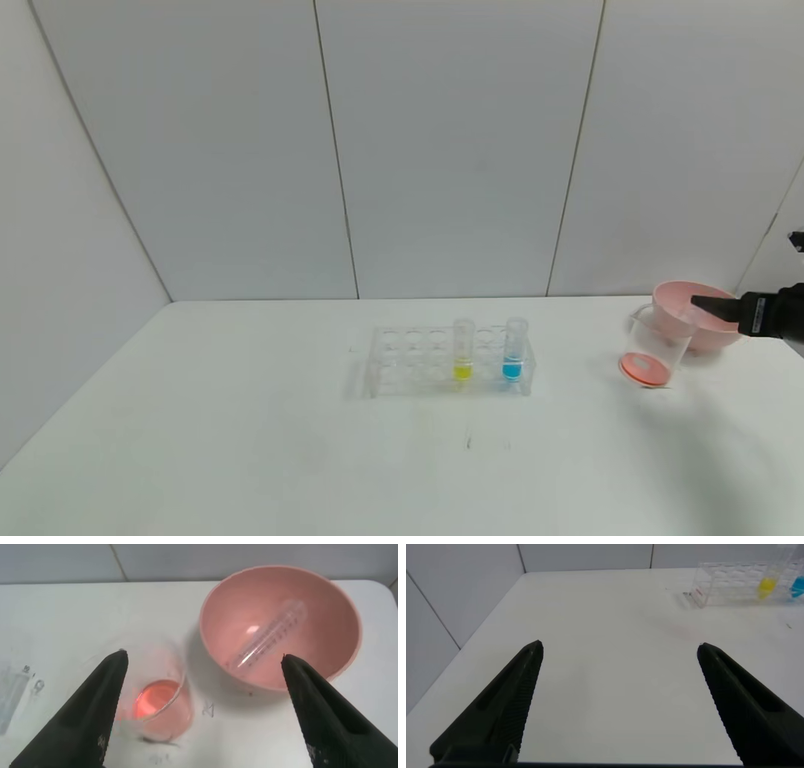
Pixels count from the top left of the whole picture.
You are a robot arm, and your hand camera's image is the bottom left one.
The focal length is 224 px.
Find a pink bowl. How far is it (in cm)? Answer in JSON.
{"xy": [325, 600], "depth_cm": 23.6}
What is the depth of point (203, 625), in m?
0.23
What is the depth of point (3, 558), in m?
0.36
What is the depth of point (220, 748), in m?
0.24
